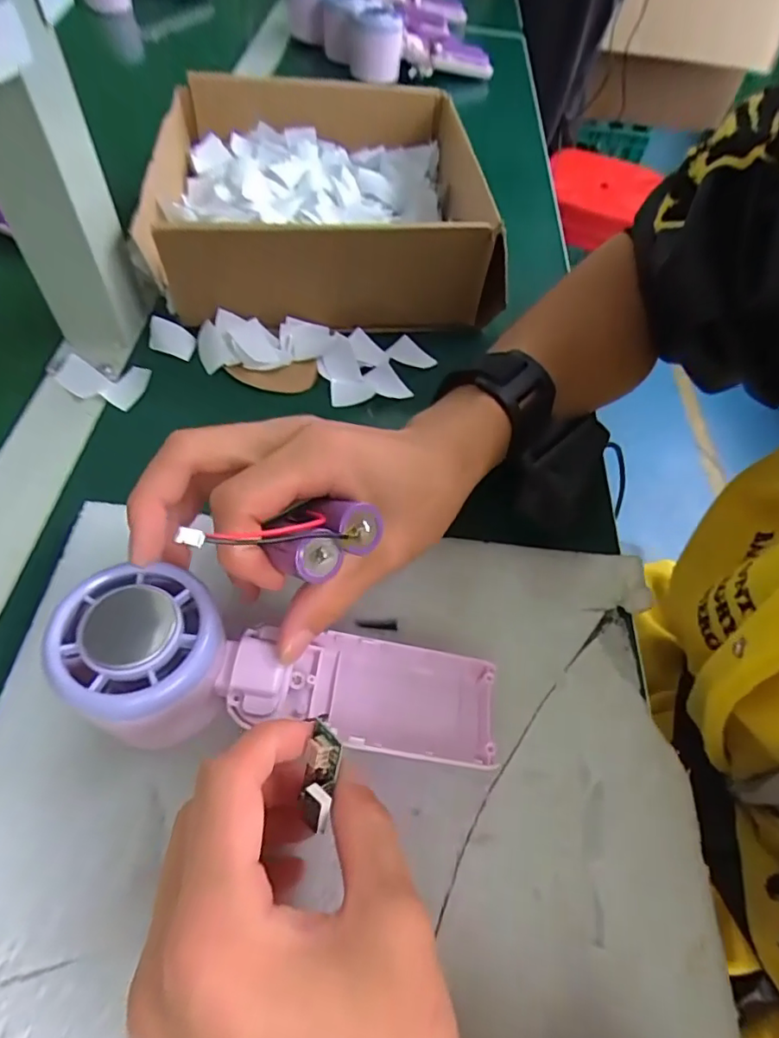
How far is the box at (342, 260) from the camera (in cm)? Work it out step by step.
Endpoints: (131, 229), (506, 229)
True span ≈ 27.4 cm
Span in the image = 506 - 131 = 375 px
Focal length ≈ 550 px
Distance from the camera = focal length × true span / span in the image = 550 × 27.4 / 375 = 40.2 cm
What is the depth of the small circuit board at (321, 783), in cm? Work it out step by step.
Endpoints: (327, 725), (312, 832)
True span ≈ 3.6 cm
Span in the image = √((327 - 312)² + (832 - 725)²) = 108 px
Distance from the camera = focal length × true span / span in the image = 550 × 3.6 / 108 = 18.3 cm
